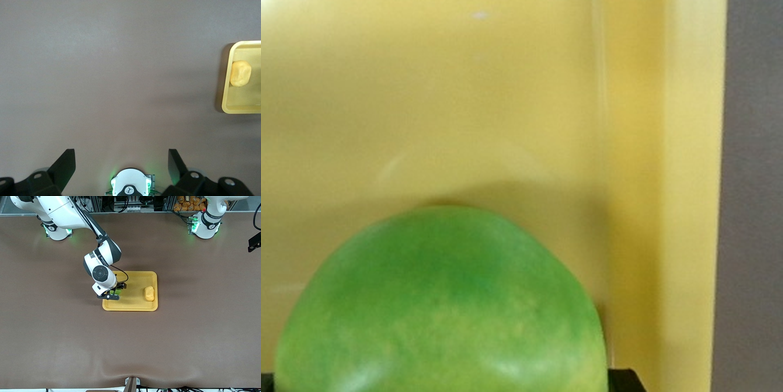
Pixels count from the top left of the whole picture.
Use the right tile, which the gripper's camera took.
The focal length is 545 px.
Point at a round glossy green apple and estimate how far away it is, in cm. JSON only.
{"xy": [439, 363], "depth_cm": 10.3}
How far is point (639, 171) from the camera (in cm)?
13.8
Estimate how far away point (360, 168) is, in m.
0.160
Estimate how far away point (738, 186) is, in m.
0.161
